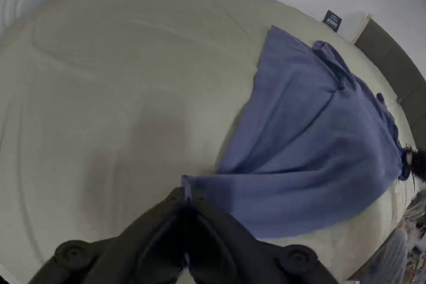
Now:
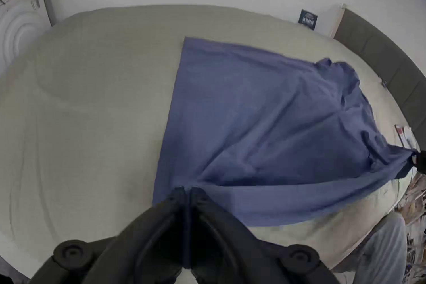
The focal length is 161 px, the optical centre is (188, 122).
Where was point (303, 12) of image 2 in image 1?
[329, 12]
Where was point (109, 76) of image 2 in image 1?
[129, 36]
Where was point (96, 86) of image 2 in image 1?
[110, 46]
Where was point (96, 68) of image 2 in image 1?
[111, 27]
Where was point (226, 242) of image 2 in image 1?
on the gripper
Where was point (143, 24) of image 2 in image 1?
out of view
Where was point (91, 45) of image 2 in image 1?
[105, 4]
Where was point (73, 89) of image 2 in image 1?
[77, 49]
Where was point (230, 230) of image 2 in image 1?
on the gripper
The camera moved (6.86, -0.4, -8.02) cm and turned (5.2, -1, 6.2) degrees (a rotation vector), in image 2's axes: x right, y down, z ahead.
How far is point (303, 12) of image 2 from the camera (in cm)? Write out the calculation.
Same point in image 1: (329, 12)
Lens distortion: too large to triangulate
Estimated depth ≈ 79.4 cm
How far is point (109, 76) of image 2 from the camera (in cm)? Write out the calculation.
Same point in image 1: (129, 36)
Lens distortion: too large to triangulate
Estimated depth ≈ 30.9 cm
